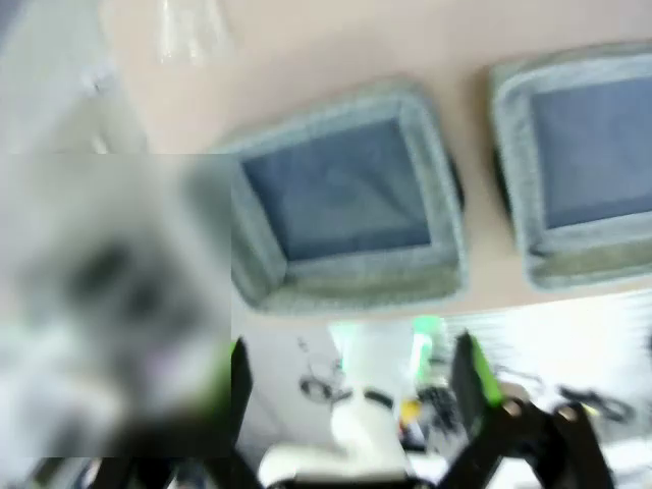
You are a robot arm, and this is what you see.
[request] Could you check if the spot at (540, 316) is closer to the camera than 0.3 m? True or false?
[reply] false
[request] camera to the spot at (592, 150) longer than camera to the spot at (473, 417)? True or false?
[reply] true
[request] Does the spot at (91, 22) appear deeper in the image than the spot at (316, 99)? True or false?
[reply] true
[request] Guess how far the spot at (476, 354) is from the lens. (Unit: metres)
[reply] 0.121 m
